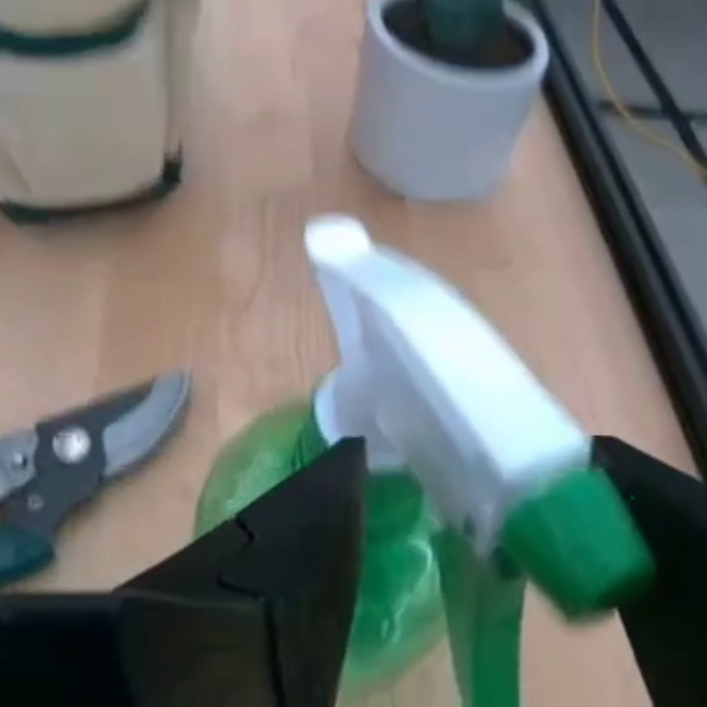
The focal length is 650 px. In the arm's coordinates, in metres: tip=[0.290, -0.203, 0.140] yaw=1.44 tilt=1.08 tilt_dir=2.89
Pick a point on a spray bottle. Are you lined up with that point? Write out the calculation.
Spray bottle: pixel (438, 378)
Where the gripper would land, going straight down: (472, 463)
Error right in the picture ≈ -0.012 m
Error up in the picture ≈ -0.002 m
Picture right, in the arm's axes = (cos(yaw), sin(yaw)) = (cos(1.44), sin(1.44)) = (0.130, 0.991)
Picture up, in the arm's axes = (-sin(yaw), cos(yaw)) = (-0.991, 0.130)
Move = error right × picture right + error up × picture up = -0.012 × (0.130, 0.991) + (-0.002) × (-0.991, 0.130) = (0.000, -0.012) m
Goal = tip + move = (0.290, -0.203) + (0.000, -0.012) = (0.290, -0.215) m
Length of the move = √(0.000² + (-0.012)²) = 0.012 m
Lined up (within 0.02 m)? 0.012 < 0.02, so yes
